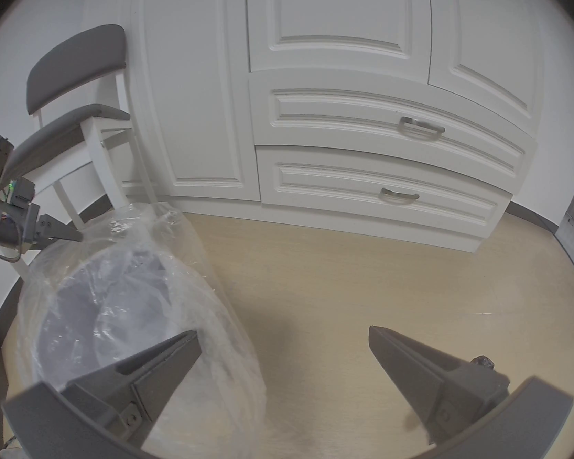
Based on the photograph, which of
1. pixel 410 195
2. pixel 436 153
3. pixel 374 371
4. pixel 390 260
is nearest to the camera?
pixel 374 371

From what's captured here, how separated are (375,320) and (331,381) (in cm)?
16.1

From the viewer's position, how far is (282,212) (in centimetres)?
58.3

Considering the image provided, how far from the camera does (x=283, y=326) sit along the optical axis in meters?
0.337

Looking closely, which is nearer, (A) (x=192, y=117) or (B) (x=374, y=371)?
(B) (x=374, y=371)

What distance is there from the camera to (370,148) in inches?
15.03

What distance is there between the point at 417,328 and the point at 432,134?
0.437 m

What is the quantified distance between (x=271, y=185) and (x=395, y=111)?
0.371 metres

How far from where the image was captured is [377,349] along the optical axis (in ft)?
0.254

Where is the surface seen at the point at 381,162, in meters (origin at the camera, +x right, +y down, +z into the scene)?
(0.232, -0.168, 0.400)

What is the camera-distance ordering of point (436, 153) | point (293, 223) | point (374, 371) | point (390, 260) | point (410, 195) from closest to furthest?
1. point (374, 371)
2. point (436, 153)
3. point (410, 195)
4. point (390, 260)
5. point (293, 223)

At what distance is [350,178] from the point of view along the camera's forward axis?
452 mm

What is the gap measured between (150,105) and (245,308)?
2.210ft

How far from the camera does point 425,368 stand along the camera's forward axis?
42mm

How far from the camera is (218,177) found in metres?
0.542

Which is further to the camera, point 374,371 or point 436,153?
point 436,153

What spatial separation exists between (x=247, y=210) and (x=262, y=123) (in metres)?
0.295

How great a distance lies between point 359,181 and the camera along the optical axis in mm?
448

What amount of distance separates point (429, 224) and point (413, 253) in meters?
0.101

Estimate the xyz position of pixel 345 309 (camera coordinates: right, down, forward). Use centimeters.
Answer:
(13.1, 17.6, 36.1)

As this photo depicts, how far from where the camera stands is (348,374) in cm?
25.4

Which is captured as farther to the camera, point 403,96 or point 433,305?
point 433,305

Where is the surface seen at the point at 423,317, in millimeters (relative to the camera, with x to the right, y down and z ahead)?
(320, 200, 325)
